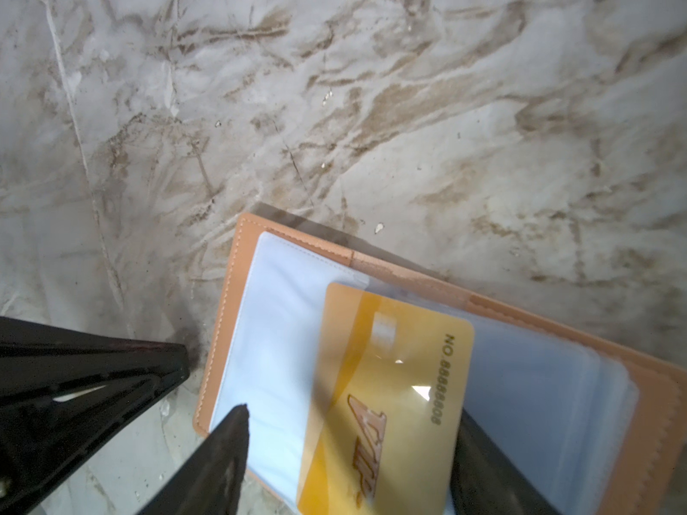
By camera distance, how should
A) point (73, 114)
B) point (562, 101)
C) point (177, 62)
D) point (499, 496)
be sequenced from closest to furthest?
point (499, 496) < point (562, 101) < point (177, 62) < point (73, 114)

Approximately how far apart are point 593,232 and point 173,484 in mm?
127

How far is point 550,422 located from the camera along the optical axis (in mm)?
82

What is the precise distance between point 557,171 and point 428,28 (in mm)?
68

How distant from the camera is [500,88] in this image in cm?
9.8

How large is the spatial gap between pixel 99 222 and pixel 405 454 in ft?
0.73

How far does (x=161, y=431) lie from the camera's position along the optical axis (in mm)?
163

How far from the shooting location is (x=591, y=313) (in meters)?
0.09

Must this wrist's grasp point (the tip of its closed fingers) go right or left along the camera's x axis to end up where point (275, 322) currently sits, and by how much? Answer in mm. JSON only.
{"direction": "left", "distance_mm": 30}

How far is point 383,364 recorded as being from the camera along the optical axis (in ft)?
0.30

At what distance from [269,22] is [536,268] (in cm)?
15.4

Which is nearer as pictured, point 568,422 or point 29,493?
point 568,422

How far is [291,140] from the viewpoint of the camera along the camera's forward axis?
0.13 metres

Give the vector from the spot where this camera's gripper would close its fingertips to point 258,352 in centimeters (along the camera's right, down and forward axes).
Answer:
(-3.8, -1.2, 2.8)

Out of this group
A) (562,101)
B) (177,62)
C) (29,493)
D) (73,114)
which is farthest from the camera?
(73,114)

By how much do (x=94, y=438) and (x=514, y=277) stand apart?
0.18 meters

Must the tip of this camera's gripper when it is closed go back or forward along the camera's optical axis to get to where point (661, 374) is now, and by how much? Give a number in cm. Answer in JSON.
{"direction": "back", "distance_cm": 1.7}

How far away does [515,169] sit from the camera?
9.5 cm

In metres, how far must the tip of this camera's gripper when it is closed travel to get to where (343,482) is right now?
0.02

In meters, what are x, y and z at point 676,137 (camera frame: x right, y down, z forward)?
(0.093, -0.031, 0.079)

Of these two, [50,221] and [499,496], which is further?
[50,221]

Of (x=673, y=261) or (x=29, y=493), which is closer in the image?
(x=673, y=261)

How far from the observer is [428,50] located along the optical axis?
108 mm

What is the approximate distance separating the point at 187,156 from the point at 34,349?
0.10m

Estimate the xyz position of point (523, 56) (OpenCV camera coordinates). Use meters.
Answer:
(0.060, -0.062, 0.095)

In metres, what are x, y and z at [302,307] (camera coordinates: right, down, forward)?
(-0.016, 0.018, 0.114)

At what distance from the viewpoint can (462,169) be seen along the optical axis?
0.10m
